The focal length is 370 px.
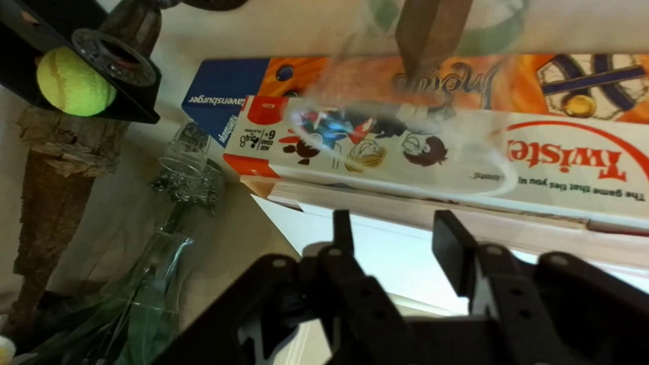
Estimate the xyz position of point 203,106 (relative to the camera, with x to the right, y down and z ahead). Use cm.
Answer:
(-9.8, -6.2, 29.6)

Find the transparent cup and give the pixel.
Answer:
[405,152]

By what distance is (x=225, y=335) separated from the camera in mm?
88

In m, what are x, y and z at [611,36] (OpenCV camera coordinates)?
(0.154, -0.080, 0.201)

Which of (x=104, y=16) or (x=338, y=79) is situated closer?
(x=338, y=79)

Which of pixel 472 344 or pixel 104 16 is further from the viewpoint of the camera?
pixel 104 16

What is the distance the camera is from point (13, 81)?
36.9 centimetres

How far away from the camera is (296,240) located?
0.336 m

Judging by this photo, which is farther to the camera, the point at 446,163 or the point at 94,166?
the point at 94,166

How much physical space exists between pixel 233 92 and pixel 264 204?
95mm

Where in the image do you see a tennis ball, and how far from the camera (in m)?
(75, 81), 0.321 m

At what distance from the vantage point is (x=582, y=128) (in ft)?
0.607

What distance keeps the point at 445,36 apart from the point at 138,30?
173 mm

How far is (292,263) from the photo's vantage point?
11.9 centimetres

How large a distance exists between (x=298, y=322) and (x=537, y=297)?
69 mm

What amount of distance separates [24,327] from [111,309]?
0.276 ft

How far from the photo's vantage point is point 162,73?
0.360 meters

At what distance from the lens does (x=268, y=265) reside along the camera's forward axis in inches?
4.55

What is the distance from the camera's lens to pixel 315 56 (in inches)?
11.03
